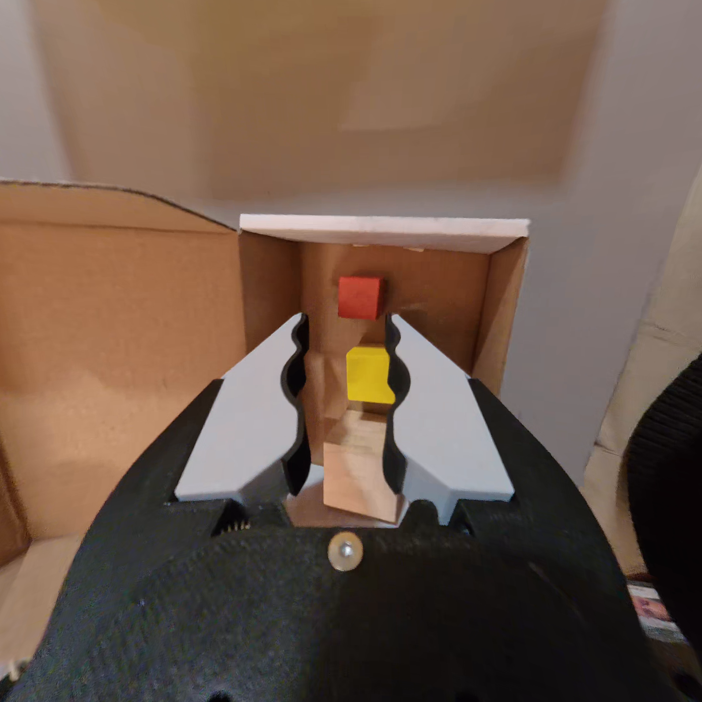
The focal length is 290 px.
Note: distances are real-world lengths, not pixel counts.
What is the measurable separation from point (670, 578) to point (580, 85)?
0.306 metres

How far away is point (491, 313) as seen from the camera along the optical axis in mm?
127

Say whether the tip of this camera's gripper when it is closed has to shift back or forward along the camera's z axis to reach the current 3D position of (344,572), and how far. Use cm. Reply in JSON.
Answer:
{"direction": "back", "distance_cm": 10.4}

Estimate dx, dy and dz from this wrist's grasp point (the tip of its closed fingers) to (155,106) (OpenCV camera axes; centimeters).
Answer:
(-11.1, -12.4, 1.5)

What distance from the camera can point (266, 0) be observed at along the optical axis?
13.9cm

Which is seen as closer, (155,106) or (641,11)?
(641,11)

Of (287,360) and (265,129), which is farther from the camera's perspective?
(265,129)

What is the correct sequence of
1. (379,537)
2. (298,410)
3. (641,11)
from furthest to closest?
(641,11), (298,410), (379,537)

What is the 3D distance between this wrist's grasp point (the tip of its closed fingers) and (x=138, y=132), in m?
0.171

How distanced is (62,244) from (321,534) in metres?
0.135

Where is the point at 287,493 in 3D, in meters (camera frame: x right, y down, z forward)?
(-0.015, 0.034, 0.071)

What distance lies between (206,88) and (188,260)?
0.112 m

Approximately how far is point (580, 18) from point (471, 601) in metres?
0.193

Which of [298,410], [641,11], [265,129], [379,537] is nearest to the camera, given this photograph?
[379,537]

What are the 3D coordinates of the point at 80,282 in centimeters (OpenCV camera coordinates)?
(-10.3, -2.6, 11.2)

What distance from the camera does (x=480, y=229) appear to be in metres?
0.094

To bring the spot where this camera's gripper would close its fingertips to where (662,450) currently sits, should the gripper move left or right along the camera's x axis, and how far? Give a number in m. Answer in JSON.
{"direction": "right", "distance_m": 0.207}

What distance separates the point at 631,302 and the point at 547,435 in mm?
75

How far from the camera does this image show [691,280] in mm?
188

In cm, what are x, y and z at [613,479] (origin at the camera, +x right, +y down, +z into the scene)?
(20.2, 9.9, 22.6)

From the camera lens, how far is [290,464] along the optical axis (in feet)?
0.226

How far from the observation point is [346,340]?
0.569ft

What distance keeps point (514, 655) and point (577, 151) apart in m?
0.168

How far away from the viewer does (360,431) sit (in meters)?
0.160

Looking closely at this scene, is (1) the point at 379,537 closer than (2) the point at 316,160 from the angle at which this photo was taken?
Yes

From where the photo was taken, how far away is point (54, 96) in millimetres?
182

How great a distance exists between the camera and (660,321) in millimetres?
196
